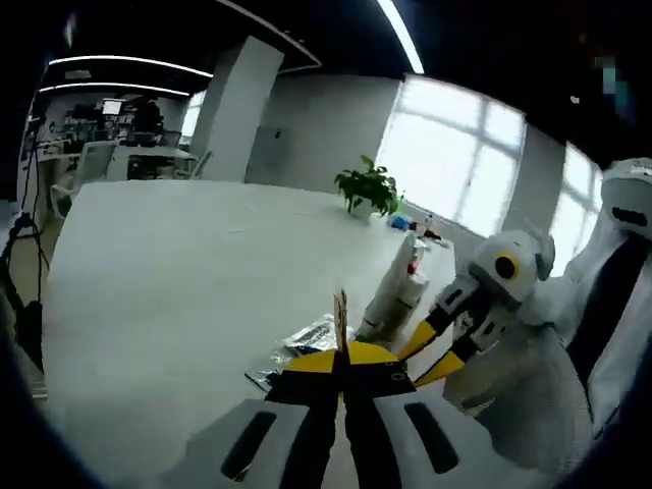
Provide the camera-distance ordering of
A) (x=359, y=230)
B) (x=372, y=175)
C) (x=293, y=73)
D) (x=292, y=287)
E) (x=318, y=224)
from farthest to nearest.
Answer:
(x=293, y=73) → (x=372, y=175) → (x=359, y=230) → (x=318, y=224) → (x=292, y=287)

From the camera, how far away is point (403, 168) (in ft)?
8.308

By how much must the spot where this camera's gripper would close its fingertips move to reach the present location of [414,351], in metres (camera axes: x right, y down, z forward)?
(0.079, 0.048, 0.046)

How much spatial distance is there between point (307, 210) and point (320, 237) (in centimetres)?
33.1

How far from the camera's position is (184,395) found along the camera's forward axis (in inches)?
5.40

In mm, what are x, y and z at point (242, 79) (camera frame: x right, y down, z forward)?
(-1216, -2273, 2155)

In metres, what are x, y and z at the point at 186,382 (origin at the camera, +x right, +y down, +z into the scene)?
(-0.150, 0.144, 0.152)

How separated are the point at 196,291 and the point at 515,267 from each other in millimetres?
407

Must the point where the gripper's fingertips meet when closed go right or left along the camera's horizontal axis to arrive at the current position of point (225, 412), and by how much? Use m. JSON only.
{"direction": "left", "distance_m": 0.101}

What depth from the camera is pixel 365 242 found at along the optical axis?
0.823 m

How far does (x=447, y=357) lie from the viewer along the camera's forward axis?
154 mm

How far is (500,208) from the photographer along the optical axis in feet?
6.461

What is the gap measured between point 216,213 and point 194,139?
2.974 meters

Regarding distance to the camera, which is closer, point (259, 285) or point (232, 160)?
point (259, 285)

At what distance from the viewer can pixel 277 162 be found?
3.357 metres

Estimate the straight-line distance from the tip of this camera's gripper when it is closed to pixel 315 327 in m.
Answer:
0.204

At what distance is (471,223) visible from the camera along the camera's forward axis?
7.228 ft

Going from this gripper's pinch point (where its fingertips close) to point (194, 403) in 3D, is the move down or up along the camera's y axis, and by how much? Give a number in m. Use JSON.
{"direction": "down", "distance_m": 0.105}

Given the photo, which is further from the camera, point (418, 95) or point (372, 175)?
point (418, 95)

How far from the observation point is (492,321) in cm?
16.2

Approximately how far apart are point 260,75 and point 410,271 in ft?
11.068

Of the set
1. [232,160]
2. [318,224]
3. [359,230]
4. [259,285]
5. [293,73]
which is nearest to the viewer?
[259,285]

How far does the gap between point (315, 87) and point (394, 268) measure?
3720 mm

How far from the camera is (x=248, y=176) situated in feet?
12.134

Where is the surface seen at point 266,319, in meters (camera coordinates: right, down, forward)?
(-0.095, 0.110, 0.296)

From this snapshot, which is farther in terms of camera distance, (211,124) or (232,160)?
(232,160)

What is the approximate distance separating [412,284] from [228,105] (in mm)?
3124
